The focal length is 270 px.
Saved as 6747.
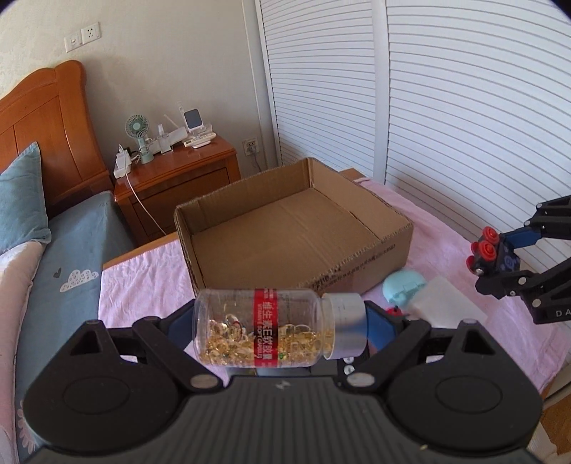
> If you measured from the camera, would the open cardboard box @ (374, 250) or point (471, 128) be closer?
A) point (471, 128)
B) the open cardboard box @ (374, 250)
B) the open cardboard box @ (374, 250)
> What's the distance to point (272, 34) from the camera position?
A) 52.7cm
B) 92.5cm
B) 92.5cm
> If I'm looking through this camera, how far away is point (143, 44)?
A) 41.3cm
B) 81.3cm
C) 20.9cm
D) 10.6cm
B) 81.3cm
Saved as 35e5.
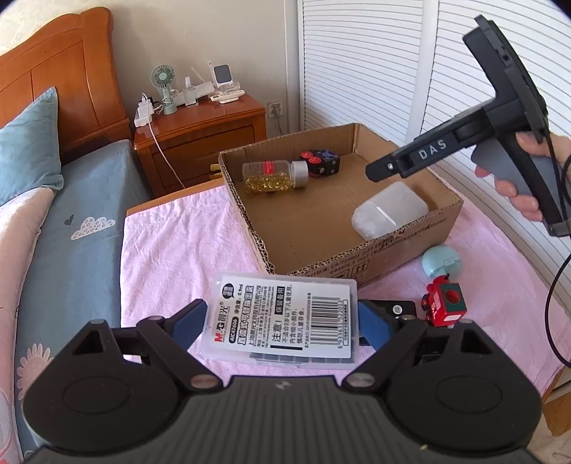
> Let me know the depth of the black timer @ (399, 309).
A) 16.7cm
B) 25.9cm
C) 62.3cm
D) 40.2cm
B) 25.9cm
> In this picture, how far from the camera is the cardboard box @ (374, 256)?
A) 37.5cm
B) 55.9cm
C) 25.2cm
C) 25.2cm
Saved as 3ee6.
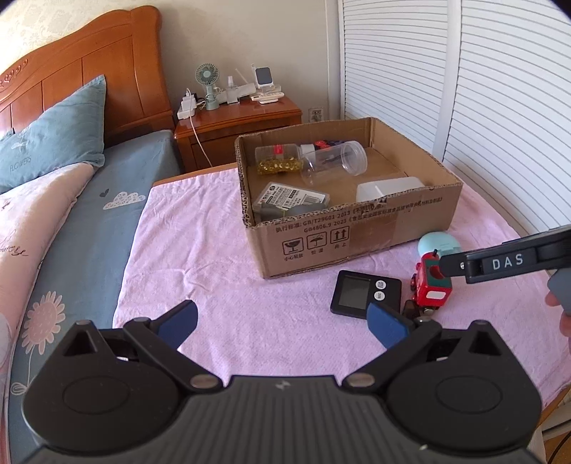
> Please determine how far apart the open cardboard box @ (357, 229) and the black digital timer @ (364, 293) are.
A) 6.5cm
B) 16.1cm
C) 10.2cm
A) 6.5cm
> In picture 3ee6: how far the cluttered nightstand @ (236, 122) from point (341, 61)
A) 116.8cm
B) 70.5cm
B) 70.5cm
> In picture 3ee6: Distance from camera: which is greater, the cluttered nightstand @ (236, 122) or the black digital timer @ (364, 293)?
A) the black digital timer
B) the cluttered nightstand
B) the cluttered nightstand
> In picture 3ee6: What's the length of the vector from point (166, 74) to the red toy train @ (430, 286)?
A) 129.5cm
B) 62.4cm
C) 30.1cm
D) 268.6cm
A) 129.5cm
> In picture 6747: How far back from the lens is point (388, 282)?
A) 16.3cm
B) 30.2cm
B) 30.2cm
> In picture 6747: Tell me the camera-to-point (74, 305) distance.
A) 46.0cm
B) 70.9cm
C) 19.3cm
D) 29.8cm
A) 46.0cm
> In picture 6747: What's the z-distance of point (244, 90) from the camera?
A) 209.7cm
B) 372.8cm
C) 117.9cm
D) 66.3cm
C) 117.9cm
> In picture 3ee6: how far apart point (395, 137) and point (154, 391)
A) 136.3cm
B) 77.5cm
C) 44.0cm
C) 44.0cm
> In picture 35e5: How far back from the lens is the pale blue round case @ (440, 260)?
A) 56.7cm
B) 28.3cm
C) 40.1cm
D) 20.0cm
B) 28.3cm
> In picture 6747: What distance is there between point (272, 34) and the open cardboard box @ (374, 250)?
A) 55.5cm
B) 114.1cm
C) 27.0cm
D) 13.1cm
B) 114.1cm
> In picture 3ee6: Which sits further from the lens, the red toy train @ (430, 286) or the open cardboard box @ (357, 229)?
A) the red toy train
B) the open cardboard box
B) the open cardboard box
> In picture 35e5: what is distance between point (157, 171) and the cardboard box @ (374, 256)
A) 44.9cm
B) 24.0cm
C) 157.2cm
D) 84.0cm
D) 84.0cm
